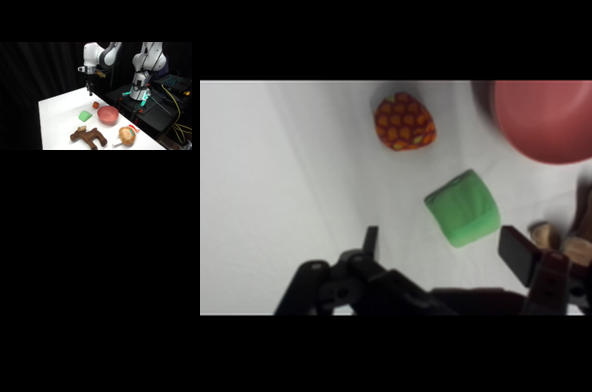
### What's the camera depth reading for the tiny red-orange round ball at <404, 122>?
Roughly 24.5 cm.

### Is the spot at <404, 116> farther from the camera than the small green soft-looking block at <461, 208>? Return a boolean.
False

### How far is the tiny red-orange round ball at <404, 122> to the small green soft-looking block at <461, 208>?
Roughly 13.7 cm in a straight line.

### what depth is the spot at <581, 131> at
The spot at <581, 131> sits about 26.7 cm away.

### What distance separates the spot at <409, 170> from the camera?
Roughly 31.6 cm from the viewpoint.

